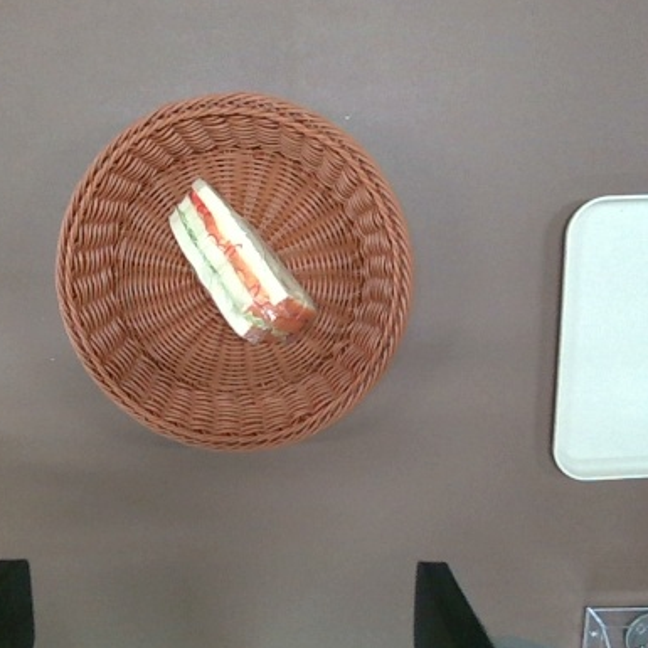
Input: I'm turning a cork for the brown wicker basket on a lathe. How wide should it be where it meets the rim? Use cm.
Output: roughly 27.2 cm
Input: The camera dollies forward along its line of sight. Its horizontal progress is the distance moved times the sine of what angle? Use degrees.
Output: roughly 11 degrees
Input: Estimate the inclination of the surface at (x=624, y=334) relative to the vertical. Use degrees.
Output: roughly 90 degrees
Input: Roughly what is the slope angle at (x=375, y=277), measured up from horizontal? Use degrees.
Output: roughly 59 degrees
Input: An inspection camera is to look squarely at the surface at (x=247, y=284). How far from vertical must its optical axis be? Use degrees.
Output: roughly 38 degrees
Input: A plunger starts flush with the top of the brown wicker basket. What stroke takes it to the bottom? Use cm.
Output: roughly 4.6 cm
